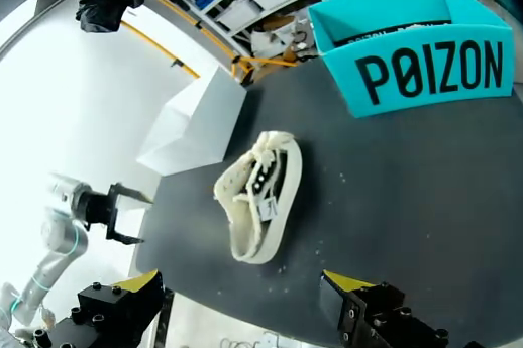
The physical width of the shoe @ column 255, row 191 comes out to 13.8 cm.
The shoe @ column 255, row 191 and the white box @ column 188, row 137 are 27.4 cm apart.
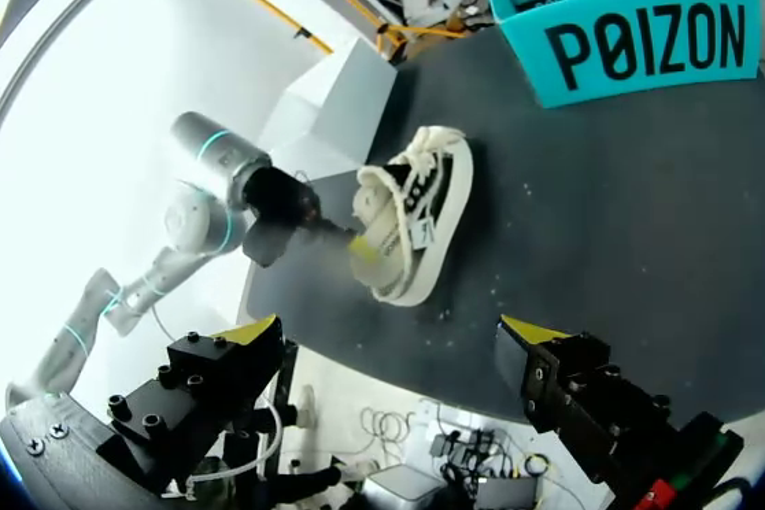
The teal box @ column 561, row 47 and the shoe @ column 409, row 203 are 26.4 cm apart.
